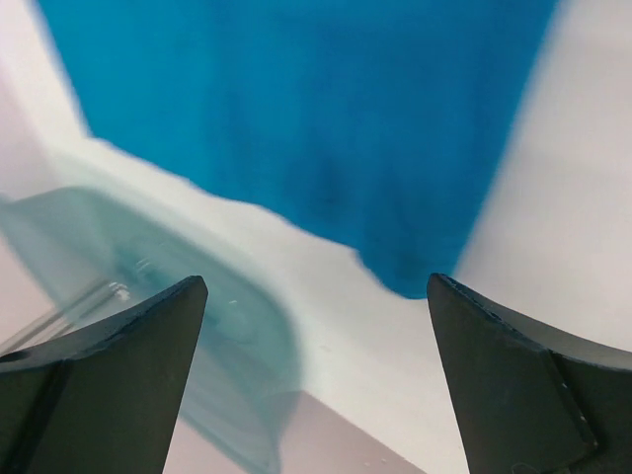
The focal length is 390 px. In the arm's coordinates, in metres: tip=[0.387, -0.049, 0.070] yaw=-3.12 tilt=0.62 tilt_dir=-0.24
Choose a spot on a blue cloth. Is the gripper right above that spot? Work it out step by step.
Blue cloth: at (356, 118)
Where the gripper would land: (385, 208)
Gap right in the picture ≈ -0.018 m
Gap up in the picture ≈ 0.041 m
Picture right, in the arm's axes = (cos(yaw), sin(yaw)) = (cos(-3.12), sin(-3.12)) = (-1.000, -0.022)
Picture up, in the arm's axes = (-sin(yaw), cos(yaw)) = (0.022, -1.000)
Move = gap right · picture right + gap up · picture up = -0.018 · (-1.000, -0.022) + 0.041 · (0.022, -1.000) = (0.019, -0.041) m
Goal = tip + move = (0.387, -0.049) + (0.019, -0.041) = (0.406, -0.090) m
Length of the move = √(0.019² + (-0.041)²) = 0.045 m
Lined up (within 0.02 m)? 0.045 ≥ 0.02, so no
